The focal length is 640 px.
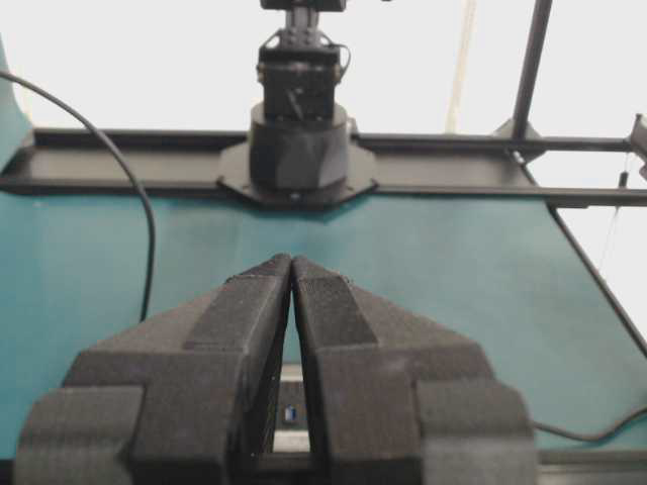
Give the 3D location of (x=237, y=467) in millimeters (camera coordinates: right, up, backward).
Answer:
(-8, -23, -65)

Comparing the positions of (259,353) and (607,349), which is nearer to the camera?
(259,353)

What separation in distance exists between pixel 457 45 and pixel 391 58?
0.111 metres

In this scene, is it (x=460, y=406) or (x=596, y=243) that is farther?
(x=596, y=243)

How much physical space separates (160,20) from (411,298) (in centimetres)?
70.1

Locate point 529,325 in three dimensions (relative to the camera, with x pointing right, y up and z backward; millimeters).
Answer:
(194, -78, -575)

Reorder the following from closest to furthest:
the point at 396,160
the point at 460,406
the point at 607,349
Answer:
the point at 460,406
the point at 607,349
the point at 396,160

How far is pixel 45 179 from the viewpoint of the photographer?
779mm

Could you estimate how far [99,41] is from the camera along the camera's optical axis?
1074 mm

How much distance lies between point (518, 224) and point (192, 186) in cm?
38.3

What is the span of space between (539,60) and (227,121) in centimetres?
52.4

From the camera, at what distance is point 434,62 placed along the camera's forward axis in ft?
3.596

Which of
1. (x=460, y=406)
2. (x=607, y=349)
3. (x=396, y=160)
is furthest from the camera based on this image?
(x=396, y=160)

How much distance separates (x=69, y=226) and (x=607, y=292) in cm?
56.1

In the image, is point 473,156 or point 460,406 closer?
point 460,406

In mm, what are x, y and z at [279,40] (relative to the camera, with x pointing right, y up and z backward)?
(-34, 207, -672)

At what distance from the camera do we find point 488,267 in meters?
0.653

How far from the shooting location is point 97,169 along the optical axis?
82.3 centimetres

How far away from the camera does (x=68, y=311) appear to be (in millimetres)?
578

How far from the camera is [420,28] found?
3.493ft

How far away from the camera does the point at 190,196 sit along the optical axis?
2.513ft

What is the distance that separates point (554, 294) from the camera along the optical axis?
61.8 cm
